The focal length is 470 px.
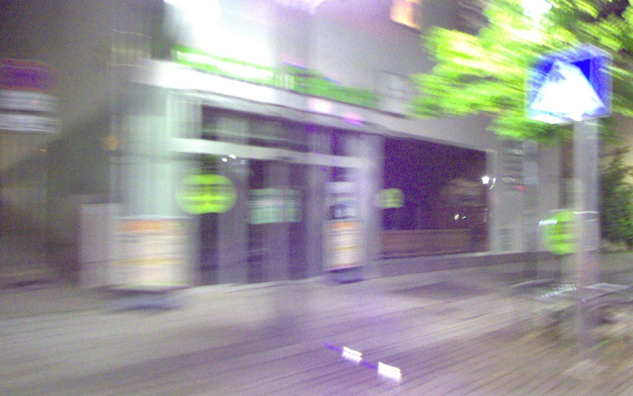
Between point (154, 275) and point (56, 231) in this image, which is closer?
point (154, 275)

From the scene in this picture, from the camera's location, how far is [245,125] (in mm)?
8454

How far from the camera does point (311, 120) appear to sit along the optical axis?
7.56 metres

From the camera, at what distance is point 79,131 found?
31.0ft

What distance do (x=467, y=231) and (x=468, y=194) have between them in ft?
4.48

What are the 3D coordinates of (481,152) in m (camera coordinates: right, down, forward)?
(4.47, -1.17, 12.60)

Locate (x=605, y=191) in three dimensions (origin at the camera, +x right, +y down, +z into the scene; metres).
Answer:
(11.54, -0.25, 18.40)

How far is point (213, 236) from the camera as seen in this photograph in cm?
1557

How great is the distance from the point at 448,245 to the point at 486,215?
1.80 metres

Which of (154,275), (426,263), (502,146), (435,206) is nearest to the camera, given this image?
(154,275)

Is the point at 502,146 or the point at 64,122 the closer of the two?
the point at 64,122

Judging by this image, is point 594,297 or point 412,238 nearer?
point 594,297

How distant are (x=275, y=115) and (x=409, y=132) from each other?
3.34 meters

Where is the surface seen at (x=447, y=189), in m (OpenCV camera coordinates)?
(3.78, -0.22, 13.39)

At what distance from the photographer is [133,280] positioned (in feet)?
20.7

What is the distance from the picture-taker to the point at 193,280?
362 inches

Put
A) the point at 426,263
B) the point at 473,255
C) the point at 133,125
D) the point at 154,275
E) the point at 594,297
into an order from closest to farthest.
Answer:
the point at 154,275 → the point at 133,125 → the point at 594,297 → the point at 426,263 → the point at 473,255

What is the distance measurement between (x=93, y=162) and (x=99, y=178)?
54 centimetres

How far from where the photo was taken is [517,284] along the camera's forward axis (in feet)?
29.1

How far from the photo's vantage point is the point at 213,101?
24.3ft

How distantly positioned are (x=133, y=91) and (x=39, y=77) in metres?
1.29

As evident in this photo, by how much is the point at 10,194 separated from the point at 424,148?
1430 cm

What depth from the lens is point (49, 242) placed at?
10.2 m
